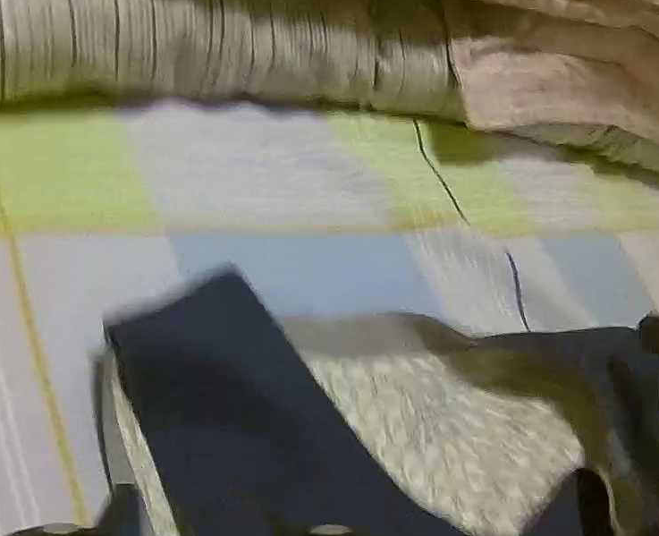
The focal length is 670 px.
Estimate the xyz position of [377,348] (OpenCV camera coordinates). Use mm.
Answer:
(21, 35, 289)

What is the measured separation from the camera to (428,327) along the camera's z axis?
0.312 metres

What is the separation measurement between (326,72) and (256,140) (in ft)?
0.170

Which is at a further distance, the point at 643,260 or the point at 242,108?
the point at 643,260

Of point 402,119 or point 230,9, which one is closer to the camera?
point 230,9

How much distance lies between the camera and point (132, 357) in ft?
0.726

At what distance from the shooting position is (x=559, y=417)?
33.0 cm

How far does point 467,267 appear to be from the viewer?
13.93 inches

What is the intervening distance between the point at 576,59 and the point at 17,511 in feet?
1.395

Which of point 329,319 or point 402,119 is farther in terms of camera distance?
point 402,119

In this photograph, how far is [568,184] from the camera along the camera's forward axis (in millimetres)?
481

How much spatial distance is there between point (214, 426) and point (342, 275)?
0.338 feet

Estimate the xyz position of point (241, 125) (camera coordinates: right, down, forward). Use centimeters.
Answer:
(-4.2, -7.1, 32.2)

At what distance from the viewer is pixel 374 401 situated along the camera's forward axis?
27.1cm

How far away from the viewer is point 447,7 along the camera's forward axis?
1.161ft

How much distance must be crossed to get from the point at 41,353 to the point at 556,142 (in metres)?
0.416

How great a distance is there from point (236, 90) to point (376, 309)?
12.7cm

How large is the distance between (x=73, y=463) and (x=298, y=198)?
168 millimetres

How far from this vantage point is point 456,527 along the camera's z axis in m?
0.258

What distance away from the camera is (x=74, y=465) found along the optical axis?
0.633 feet

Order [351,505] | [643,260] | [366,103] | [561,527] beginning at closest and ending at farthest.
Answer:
[351,505]
[561,527]
[366,103]
[643,260]

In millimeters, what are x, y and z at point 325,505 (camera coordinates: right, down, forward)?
(0, 86, 233)

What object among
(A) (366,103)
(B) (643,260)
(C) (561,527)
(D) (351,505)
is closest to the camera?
(D) (351,505)
